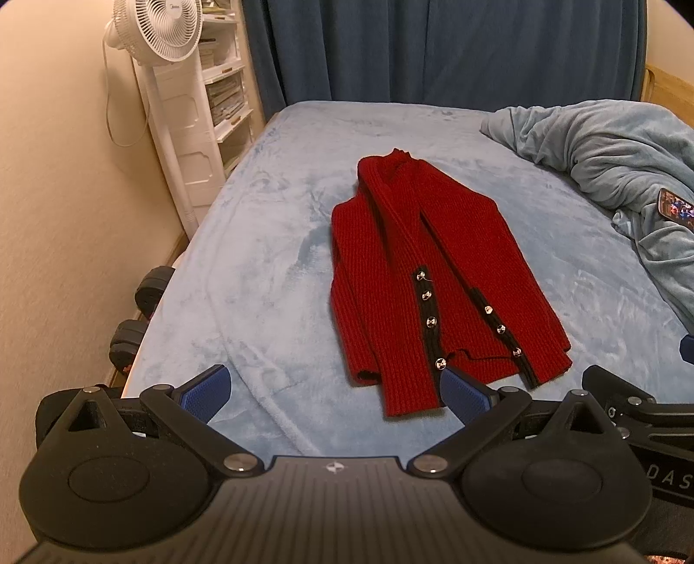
- Say the depth of pixel 506,79. Report lengths in m. Just the number.
= 1.136
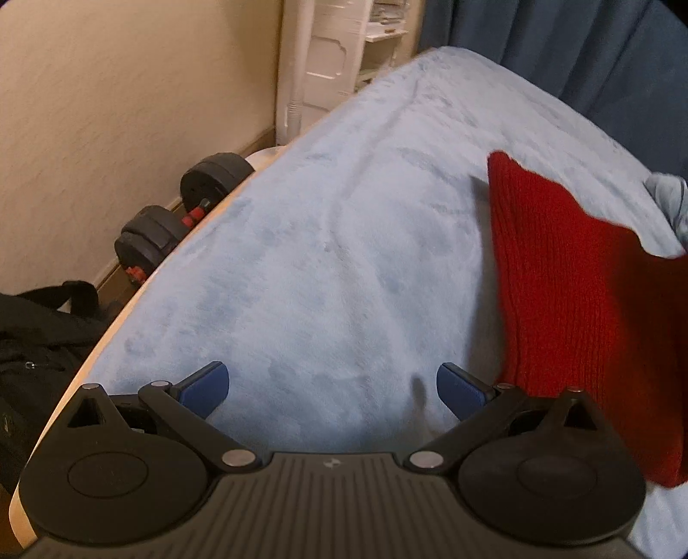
- Say the depth of pixel 576,154. Report lengths in m. Just the number.
= 0.501
